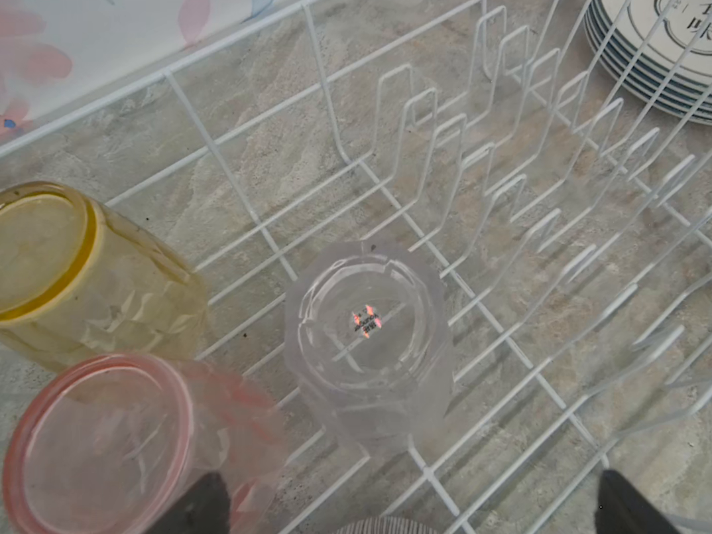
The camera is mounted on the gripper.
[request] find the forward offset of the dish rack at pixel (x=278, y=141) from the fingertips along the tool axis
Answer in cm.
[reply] 29.3 cm.
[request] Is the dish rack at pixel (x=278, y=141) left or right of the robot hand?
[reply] Left.
